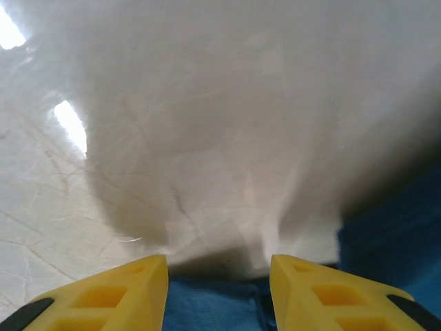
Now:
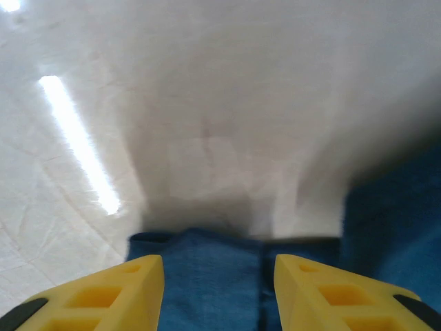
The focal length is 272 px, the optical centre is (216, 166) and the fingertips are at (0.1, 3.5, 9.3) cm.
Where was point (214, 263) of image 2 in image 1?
[212, 309]
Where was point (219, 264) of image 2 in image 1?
[217, 310]
